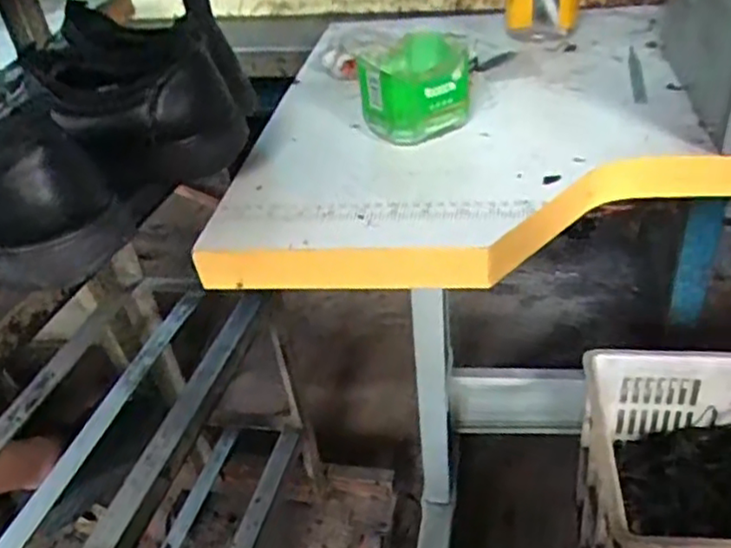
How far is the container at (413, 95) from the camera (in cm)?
61.0
